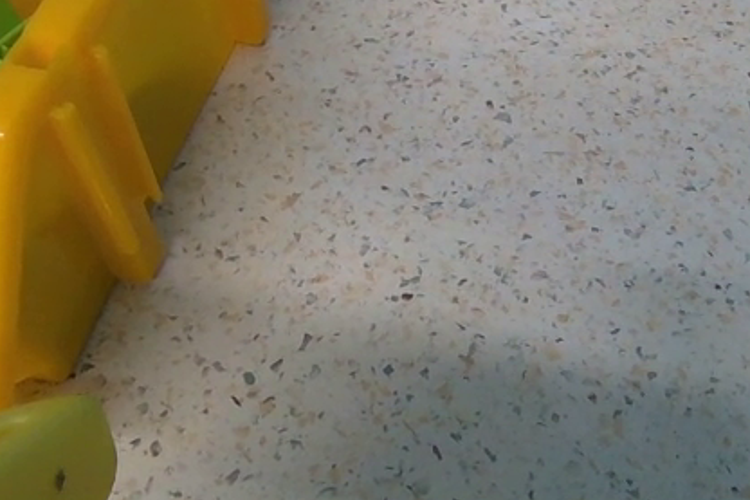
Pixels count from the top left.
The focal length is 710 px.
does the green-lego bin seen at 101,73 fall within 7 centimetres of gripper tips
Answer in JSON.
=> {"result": false}
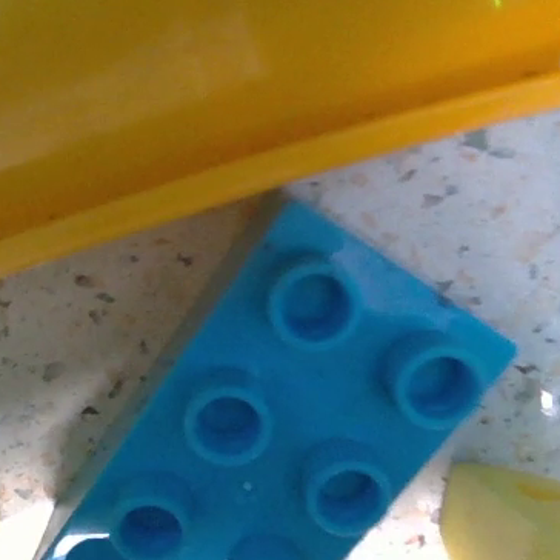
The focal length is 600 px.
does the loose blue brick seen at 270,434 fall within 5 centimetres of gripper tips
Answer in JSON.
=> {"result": true}
